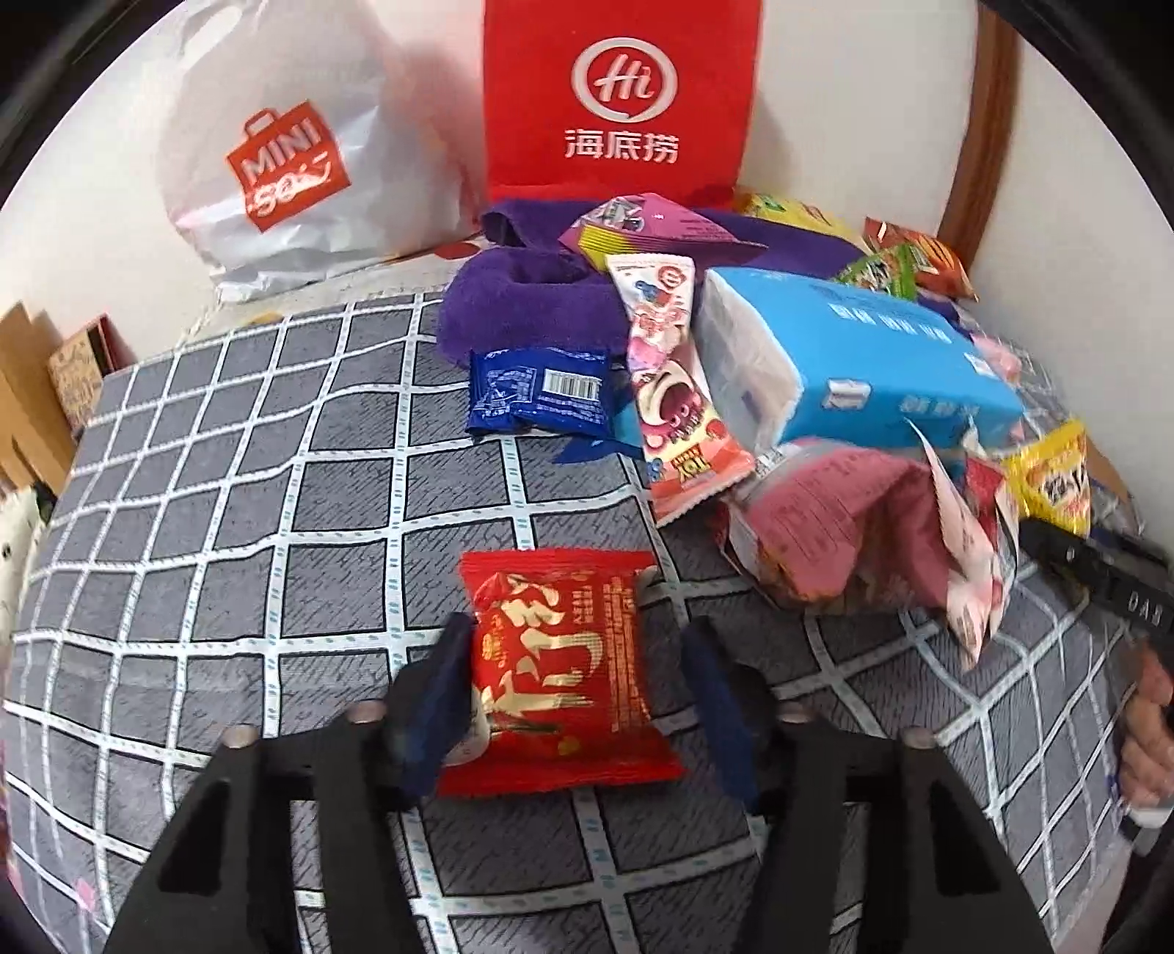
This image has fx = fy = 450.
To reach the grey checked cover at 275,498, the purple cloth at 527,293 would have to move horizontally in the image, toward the left.
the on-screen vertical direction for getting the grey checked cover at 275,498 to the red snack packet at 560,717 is down
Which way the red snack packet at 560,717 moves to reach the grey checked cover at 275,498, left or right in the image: left.
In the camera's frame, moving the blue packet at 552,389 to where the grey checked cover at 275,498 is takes 0.106 metres to the left, 0.042 metres down and 0.024 metres back.
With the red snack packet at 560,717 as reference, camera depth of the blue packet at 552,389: farther.
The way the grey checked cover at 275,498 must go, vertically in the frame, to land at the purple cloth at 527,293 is up.
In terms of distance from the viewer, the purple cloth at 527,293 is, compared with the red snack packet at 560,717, farther.
